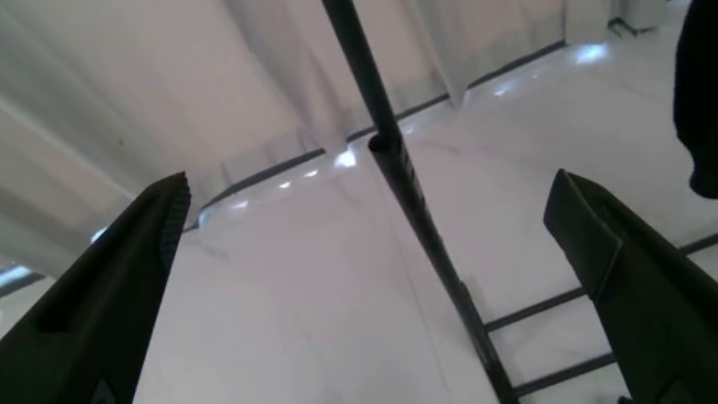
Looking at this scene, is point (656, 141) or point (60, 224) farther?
point (60, 224)

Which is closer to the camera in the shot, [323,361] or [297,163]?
[323,361]

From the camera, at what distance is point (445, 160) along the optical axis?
135.5cm

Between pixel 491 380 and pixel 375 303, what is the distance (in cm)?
32.9

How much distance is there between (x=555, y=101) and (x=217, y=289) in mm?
1096

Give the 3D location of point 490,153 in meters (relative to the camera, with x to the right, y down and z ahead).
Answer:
(0.356, -0.134, 1.317)

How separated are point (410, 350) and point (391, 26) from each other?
83.2 centimetres

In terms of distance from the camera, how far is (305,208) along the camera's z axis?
1.42 m

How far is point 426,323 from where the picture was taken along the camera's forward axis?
111.3cm

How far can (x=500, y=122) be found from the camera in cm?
136.3

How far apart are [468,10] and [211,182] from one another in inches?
36.40

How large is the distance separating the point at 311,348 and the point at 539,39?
107.7cm

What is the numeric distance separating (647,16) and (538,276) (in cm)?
80.4

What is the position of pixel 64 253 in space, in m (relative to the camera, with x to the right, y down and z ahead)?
(-0.928, 0.163, 1.440)

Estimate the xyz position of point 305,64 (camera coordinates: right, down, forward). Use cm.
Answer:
(-14.7, -37.8, 129.6)

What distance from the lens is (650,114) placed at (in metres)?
1.22

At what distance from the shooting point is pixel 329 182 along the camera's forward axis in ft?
4.78

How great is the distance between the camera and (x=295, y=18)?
3.910 ft

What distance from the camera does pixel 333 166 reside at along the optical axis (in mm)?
1480

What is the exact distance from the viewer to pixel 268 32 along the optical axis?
3.894 feet
